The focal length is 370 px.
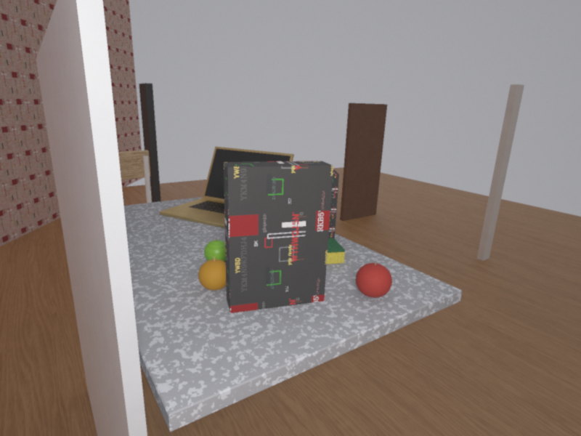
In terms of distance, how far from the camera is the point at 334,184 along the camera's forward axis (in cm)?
105.6

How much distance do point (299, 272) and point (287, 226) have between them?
0.101m

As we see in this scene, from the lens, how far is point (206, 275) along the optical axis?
77.2 centimetres

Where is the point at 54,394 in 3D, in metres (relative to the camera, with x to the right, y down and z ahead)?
(-0.933, 0.700, 1.480)

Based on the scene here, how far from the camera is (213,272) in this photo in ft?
2.533

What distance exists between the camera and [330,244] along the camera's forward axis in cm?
98.4

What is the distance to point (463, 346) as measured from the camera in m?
1.863

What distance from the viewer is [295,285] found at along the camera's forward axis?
743 millimetres

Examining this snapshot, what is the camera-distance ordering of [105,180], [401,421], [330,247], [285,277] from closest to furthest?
[105,180] < [285,277] < [330,247] < [401,421]

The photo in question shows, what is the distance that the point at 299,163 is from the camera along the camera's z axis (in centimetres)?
70.2

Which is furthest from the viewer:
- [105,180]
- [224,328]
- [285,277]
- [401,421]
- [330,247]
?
[401,421]

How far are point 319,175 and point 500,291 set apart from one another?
7.463 feet

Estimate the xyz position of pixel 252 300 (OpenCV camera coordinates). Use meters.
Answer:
(-0.074, 0.160, 0.724)

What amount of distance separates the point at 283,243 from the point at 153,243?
506 mm

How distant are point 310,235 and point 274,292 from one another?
0.133 meters

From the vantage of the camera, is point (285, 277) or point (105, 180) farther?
point (285, 277)

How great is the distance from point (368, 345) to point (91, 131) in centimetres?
175.8

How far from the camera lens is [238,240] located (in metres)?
0.679

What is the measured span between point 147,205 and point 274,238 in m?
0.896

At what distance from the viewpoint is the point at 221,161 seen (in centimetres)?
150.7

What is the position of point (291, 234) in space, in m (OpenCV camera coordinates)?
(0.002, 0.031, 0.707)

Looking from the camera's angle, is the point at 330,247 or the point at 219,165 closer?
the point at 330,247

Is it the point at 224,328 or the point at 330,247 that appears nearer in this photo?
the point at 224,328
